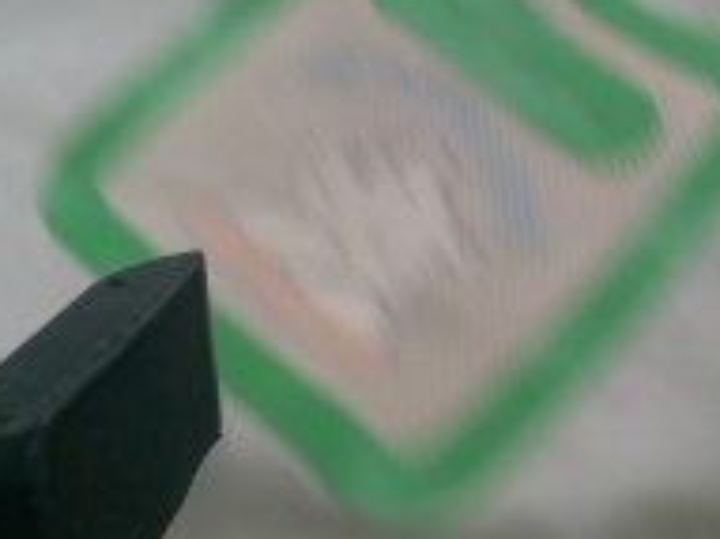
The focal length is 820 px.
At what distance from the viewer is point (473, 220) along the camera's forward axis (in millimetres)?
139

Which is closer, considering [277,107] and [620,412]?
[620,412]

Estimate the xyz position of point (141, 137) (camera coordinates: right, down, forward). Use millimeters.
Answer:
(-39, -24, 156)

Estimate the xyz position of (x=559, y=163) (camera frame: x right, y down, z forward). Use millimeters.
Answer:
(35, -19, 141)

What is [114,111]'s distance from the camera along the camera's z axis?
0.160 metres

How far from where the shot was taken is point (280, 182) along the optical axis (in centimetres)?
14.8

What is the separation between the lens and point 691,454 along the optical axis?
0.117 meters

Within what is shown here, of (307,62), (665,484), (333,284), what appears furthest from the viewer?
(307,62)

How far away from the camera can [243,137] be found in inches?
6.02

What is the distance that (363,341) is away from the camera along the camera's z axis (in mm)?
133

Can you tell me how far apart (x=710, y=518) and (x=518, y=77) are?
0.273ft

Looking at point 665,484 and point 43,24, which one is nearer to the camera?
point 665,484

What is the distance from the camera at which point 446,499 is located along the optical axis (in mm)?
121

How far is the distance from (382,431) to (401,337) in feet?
0.050

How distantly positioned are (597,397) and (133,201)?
0.087 m

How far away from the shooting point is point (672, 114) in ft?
0.464

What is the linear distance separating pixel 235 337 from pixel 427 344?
0.031 meters

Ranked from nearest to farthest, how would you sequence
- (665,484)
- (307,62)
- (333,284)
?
(665,484), (333,284), (307,62)

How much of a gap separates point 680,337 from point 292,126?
7.8 centimetres

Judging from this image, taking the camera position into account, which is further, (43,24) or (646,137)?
(43,24)

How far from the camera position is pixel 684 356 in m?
0.123

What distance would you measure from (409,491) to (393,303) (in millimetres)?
30

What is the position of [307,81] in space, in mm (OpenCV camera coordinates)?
(-9, -36, 156)
